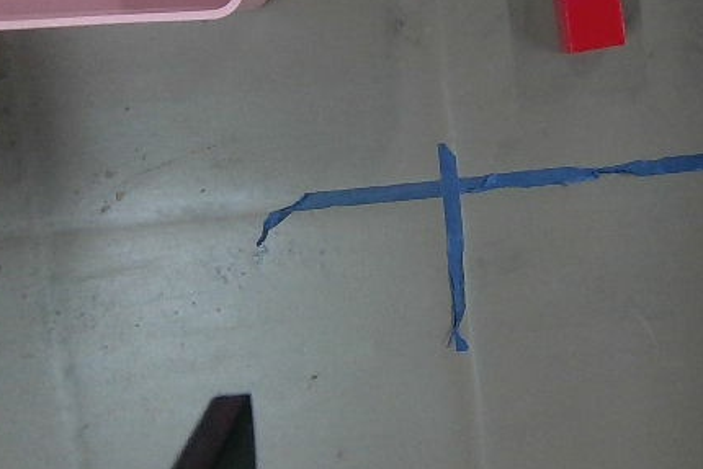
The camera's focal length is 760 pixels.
how far forward must the claw go to be level with the red block @ [589, 2]
Roughly is fine.
=> About 259 millimetres.
Relative to my fingertips, how far to the side is the red block @ [589, 2]? Roughly is fine.
=> Right by 74 millimetres.
how far is the red block @ [589, 2] off the gripper line vertically in the hand cam
Roughly is fine.
=> Up by 103 millimetres.
